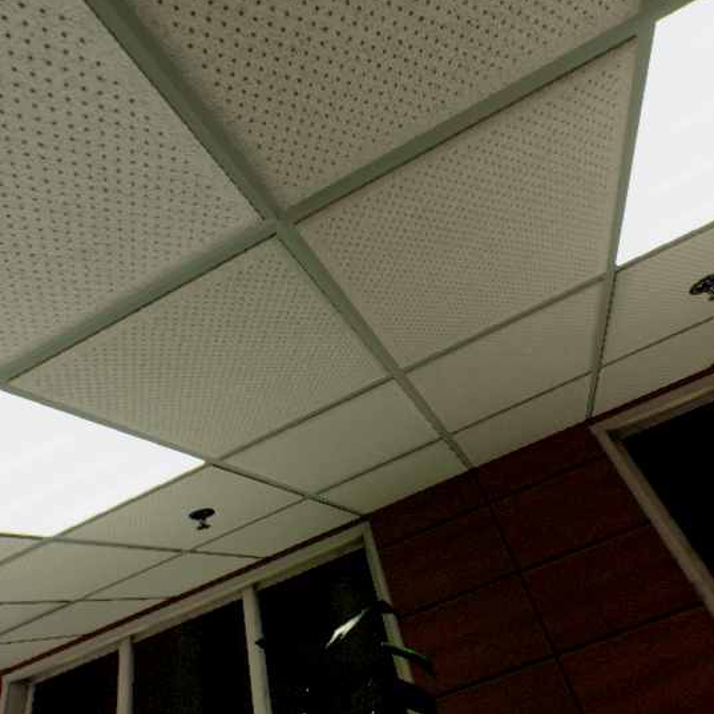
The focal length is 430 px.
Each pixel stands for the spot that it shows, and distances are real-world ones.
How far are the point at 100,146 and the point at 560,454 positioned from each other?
348 centimetres

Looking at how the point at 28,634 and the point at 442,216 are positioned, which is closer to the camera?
the point at 442,216

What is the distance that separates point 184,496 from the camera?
2363 millimetres

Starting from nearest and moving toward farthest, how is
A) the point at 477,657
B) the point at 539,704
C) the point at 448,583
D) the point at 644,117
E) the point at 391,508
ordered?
1. the point at 644,117
2. the point at 539,704
3. the point at 477,657
4. the point at 448,583
5. the point at 391,508

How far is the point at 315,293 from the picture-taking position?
1364 millimetres

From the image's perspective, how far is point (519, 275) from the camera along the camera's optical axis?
1.58 metres

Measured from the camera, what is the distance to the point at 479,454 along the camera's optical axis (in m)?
3.27

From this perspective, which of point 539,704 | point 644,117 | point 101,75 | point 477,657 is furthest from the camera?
point 477,657

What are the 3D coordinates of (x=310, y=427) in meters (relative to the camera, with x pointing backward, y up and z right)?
(-2.12, -0.34, -0.22)

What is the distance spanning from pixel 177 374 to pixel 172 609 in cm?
356

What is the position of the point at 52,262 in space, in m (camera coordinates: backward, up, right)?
(-1.04, 0.23, -0.73)

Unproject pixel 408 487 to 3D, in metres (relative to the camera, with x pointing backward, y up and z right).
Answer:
(-3.45, -1.03, 0.42)

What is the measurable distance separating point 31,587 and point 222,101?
3291 millimetres

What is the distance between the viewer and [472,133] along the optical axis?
1.04 m

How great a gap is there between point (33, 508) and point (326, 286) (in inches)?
68.8

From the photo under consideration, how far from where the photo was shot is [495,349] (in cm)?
199

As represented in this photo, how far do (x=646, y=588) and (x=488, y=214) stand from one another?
2896 mm

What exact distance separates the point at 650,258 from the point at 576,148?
2.80 ft

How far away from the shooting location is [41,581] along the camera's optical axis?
280 cm

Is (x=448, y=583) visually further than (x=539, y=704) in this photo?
Yes

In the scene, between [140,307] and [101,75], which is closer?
[101,75]

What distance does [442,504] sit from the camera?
3544mm

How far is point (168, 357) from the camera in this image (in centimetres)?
142
